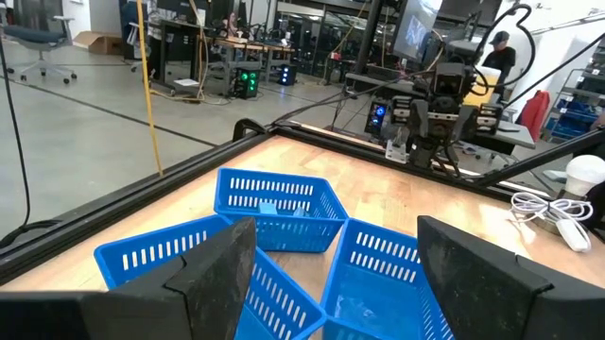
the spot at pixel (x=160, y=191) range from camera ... 16.7 in
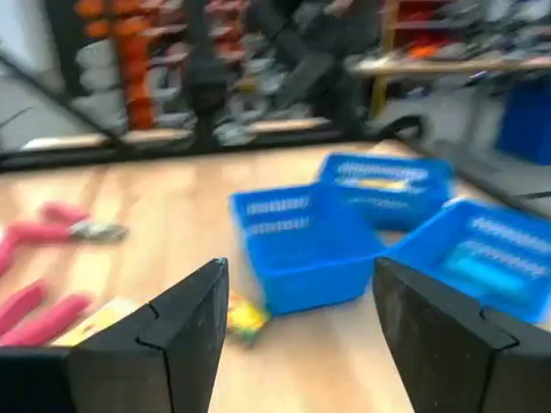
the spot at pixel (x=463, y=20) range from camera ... 155.7 in
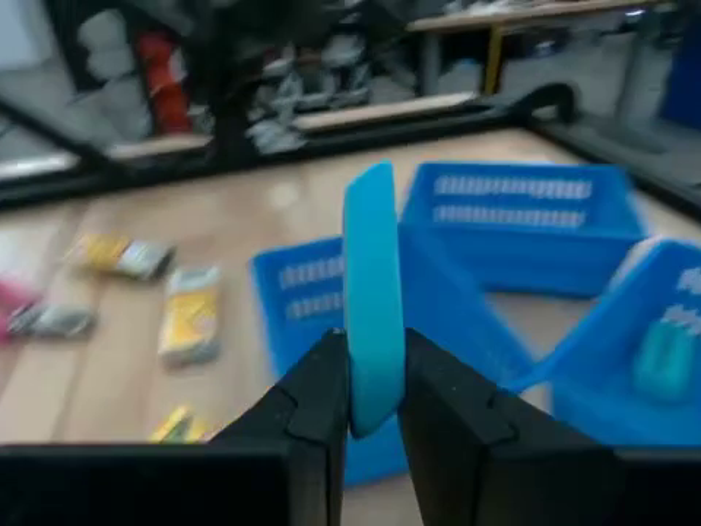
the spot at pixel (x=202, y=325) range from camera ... 12.7 in
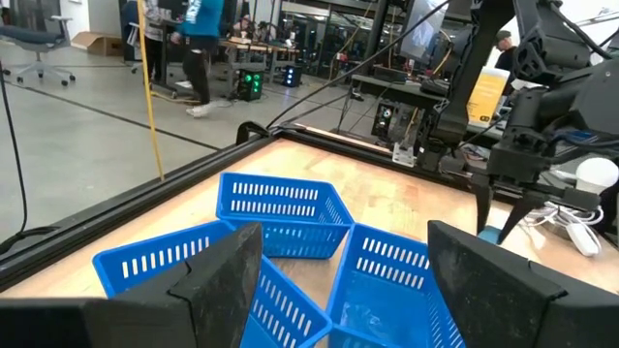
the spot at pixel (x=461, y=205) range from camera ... 24.8 in
